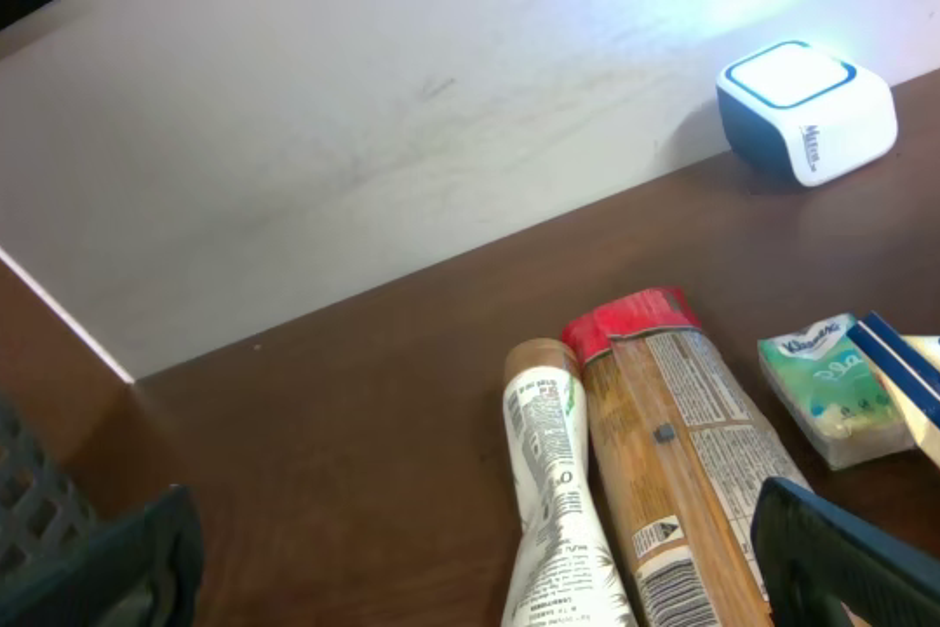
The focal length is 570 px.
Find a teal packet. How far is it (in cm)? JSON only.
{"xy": [829, 389], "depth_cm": 26.2}
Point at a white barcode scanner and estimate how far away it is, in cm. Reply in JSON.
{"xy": [805, 105], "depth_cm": 44.2}
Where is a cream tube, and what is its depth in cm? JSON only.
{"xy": [566, 584], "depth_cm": 22.0}
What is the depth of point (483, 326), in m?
0.493
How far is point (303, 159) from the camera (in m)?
0.593
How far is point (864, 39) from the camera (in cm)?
52.9
